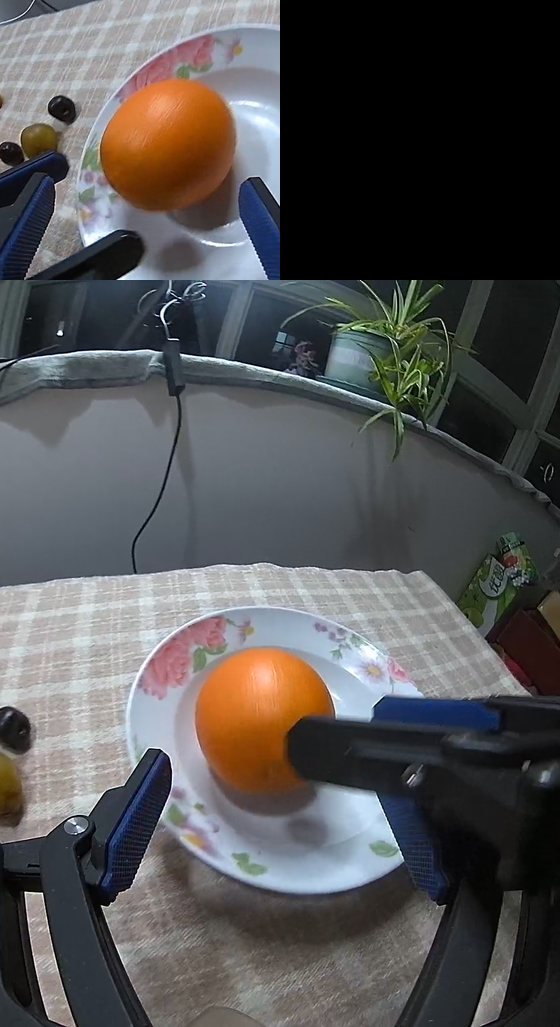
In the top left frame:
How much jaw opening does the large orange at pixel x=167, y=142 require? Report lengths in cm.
About 6.2 centimeters.
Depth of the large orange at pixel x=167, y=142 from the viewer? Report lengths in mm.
About 129 millimeters.
